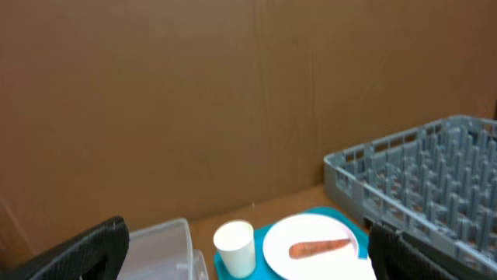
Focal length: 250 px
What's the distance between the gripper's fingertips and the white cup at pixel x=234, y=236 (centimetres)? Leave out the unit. 42.3
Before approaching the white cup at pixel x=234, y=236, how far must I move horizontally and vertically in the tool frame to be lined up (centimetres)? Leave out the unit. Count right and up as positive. [-2.9, -30.9]
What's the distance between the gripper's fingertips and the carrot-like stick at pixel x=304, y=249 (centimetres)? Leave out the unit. 44.6
